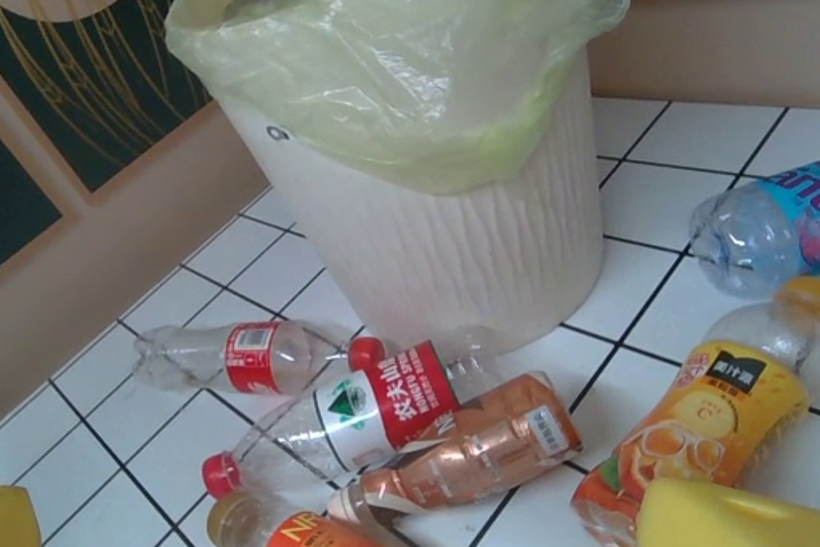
Operator: Once the picture is given a quarter turn to the left, is the orange juice bottle at pixel [763, 363] positioned higher or lower than the copper-bottomed bottle at pixel [512, 432]?
Robot: higher
Operator: To have a horizontal scan of the image reach the orange juice bottle at pixel [763, 363] before the copper-bottomed bottle at pixel [512, 432], should it begin at the right or left edge?
Robot: right
